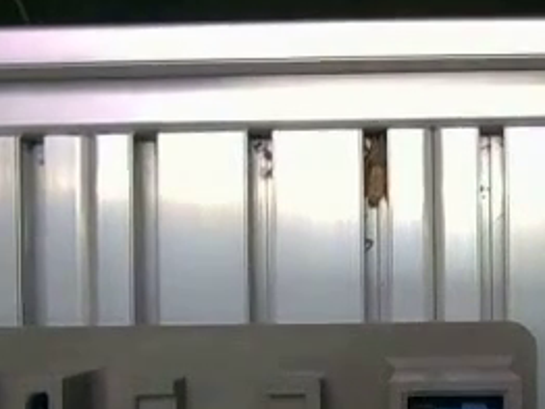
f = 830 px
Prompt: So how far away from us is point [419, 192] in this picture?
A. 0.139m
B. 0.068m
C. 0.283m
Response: C.

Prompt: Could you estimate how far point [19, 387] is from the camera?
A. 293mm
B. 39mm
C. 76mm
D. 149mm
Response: A.

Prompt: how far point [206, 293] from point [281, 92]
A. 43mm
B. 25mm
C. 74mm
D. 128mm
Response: C.

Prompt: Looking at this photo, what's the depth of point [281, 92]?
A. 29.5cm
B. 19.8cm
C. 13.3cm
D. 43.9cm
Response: A.

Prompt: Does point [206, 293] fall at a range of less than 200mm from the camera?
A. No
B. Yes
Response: A.

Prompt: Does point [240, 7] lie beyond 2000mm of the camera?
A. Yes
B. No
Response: B.

